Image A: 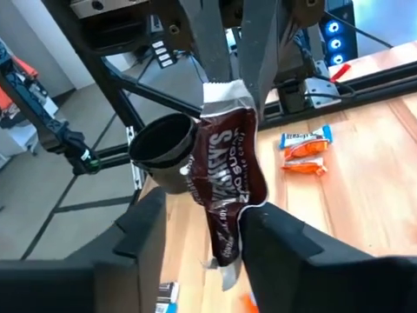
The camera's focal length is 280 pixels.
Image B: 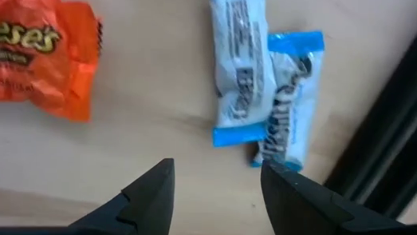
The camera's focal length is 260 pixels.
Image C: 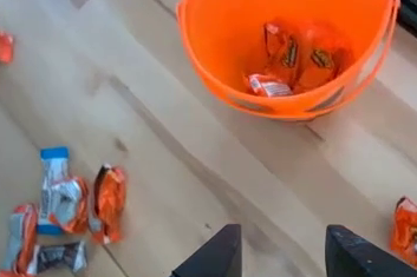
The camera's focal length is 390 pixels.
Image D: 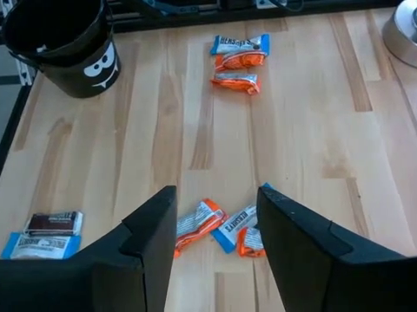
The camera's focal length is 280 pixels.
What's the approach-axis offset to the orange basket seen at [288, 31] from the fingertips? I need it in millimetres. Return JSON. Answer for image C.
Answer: {"result_mm": 294}
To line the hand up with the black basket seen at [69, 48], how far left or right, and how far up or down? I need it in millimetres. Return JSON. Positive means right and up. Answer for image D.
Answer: {"right_mm": -175, "up_mm": 57}
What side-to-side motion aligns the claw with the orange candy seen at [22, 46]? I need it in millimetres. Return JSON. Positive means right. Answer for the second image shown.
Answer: {"right_mm": -84}
